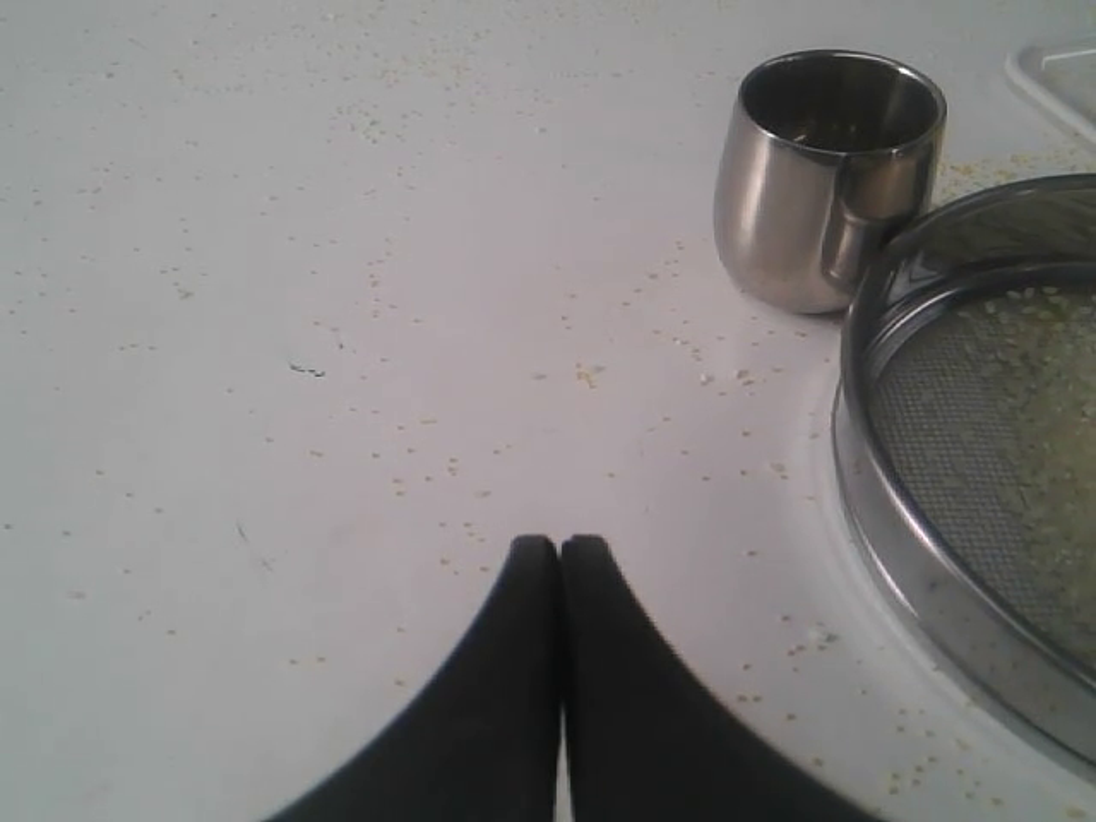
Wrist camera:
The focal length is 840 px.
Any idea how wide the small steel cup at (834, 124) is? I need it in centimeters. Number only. 7.0
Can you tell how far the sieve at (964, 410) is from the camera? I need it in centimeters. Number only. 29.1
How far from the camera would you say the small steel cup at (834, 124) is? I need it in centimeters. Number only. 32.1
